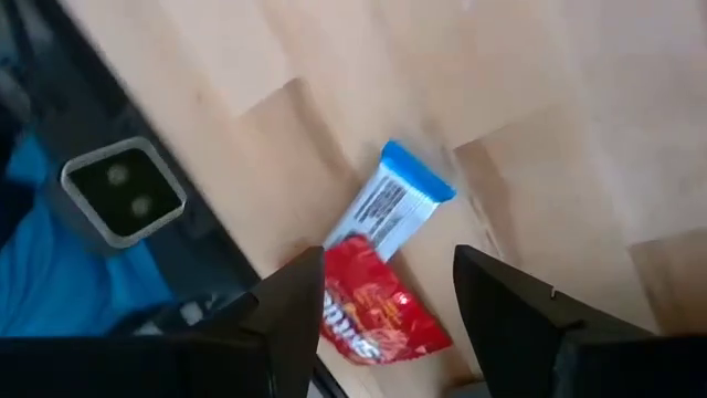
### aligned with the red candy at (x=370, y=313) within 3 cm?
No

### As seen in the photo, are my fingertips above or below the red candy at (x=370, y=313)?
Above

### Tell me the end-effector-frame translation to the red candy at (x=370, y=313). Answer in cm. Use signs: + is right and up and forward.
(-0.6, -6.6, 5.8)

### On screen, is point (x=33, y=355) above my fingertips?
No

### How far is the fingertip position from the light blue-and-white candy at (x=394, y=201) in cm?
5.0

